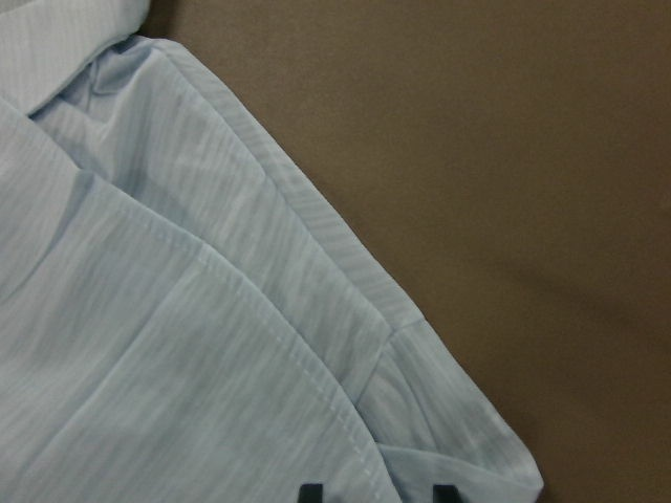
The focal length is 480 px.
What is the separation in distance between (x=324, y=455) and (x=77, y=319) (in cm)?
10.7

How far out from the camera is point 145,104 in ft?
0.638

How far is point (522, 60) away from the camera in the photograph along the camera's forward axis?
0.539ft

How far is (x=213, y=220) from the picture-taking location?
0.181m

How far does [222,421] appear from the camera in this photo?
16.7cm

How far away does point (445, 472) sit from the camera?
0.486ft

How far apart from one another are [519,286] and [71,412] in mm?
163

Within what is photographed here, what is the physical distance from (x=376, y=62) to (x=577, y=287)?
4.08 inches

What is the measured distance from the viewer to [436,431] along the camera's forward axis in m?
0.152

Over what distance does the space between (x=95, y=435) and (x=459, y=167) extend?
15.8 centimetres

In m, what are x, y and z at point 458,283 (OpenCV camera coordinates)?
(0.040, 0.011, 0.160)

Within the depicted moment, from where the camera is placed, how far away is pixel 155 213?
0.183 m

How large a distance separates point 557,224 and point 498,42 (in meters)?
0.066

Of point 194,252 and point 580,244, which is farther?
point 194,252

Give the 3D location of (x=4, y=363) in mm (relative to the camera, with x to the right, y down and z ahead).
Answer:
(-130, 44, 189)

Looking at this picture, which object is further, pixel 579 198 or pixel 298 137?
pixel 298 137

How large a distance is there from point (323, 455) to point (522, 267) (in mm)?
88

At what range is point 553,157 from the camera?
158mm

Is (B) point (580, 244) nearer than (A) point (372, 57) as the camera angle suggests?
Yes

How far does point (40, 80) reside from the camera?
8.27 inches

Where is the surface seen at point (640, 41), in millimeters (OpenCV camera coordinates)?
(98, -68, 156)
